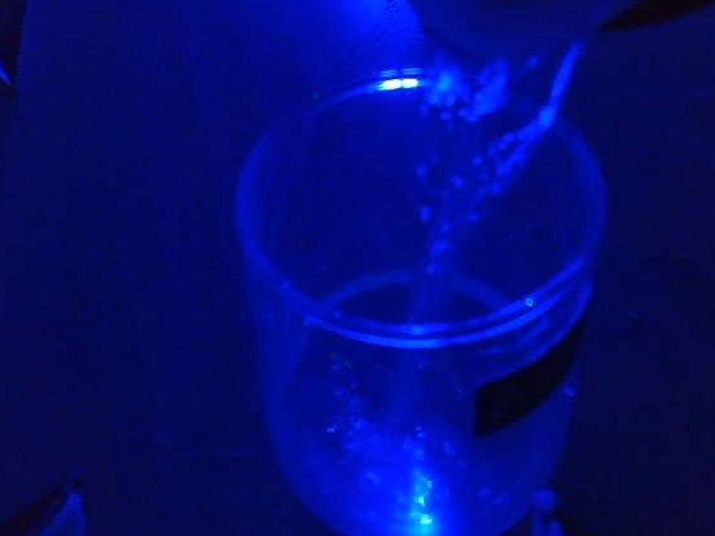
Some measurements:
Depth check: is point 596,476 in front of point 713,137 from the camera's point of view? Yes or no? yes
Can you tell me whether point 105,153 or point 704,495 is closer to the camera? Point 704,495, I think.
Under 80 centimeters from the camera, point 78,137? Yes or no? yes
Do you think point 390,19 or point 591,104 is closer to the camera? Point 591,104 is the nearer one.
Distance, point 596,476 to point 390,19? Just about 42.8 centimeters.
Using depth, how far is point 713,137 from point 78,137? It comes to 48.5 centimeters.
